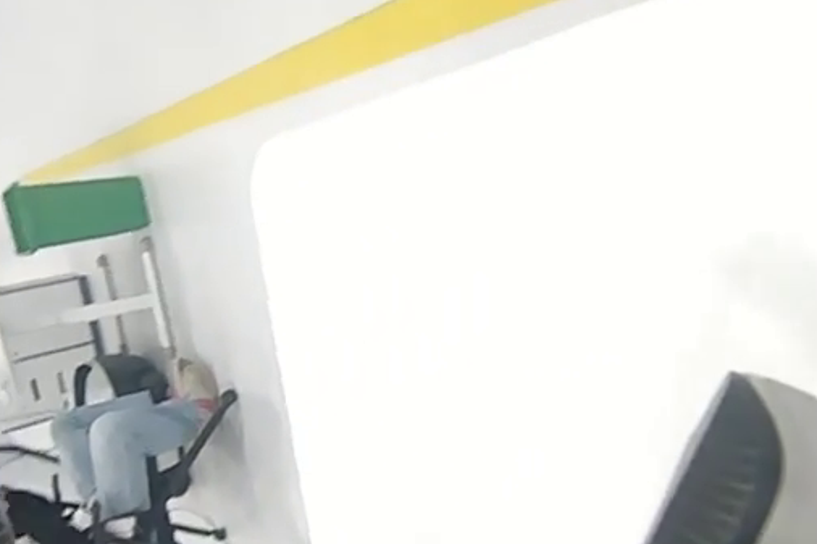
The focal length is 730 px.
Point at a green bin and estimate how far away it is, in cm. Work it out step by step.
Location: (62, 213)
Opposite edges: (8, 222), (144, 194)
Span in the image = √((144 - 8)² + (222 - 194)²) = 139 px
True span ≈ 48.5 cm
Depth = focal length × true span / span in the image = 730 × 48.5 / 139 = 254.7 cm
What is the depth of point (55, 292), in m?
3.603
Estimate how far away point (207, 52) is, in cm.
199.0
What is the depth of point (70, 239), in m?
2.576
